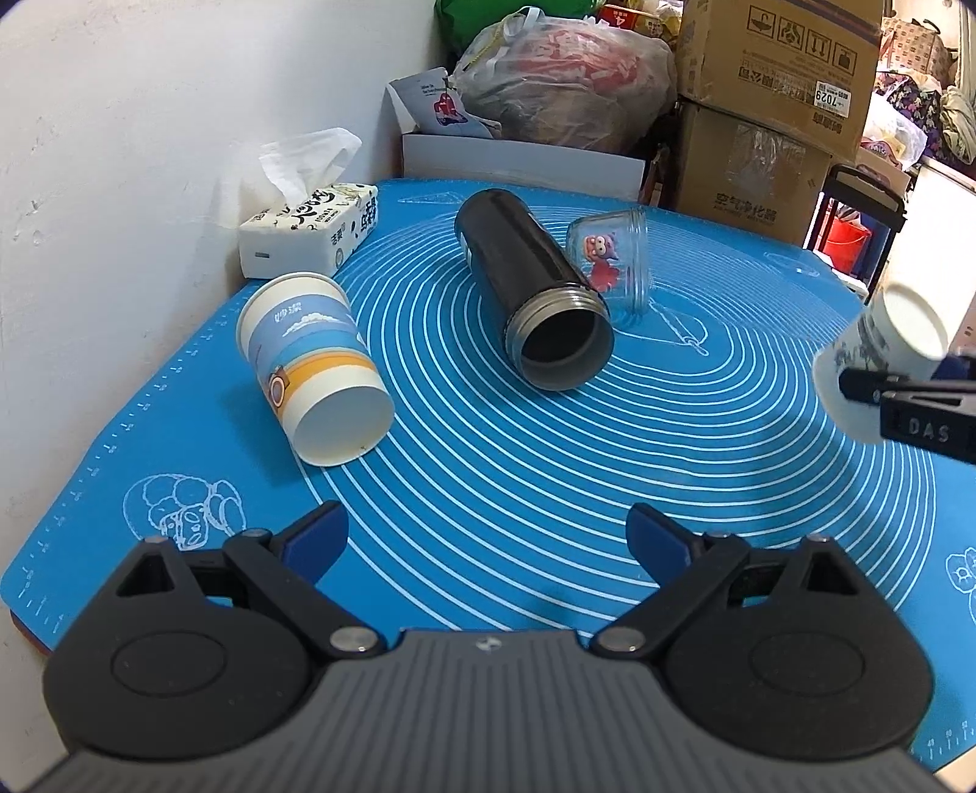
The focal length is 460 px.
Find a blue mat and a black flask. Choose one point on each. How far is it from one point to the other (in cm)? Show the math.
Blue mat: at (610, 464), depth ≈ 22.4 cm
Black flask: at (537, 293), depth ≈ 23.4 cm
Difference across the image ≈ 9.6 cm
Depth difference = 23.4 - 22.4 = 1.0 cm
Total distance = √(difference across the image² + depth difference²) = √(9.6² + 1.0²) = 9.7 cm
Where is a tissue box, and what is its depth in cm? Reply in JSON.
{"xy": [308, 228], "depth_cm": 31.9}
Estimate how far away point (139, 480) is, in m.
0.191
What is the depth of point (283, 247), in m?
0.328
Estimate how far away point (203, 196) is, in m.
0.284
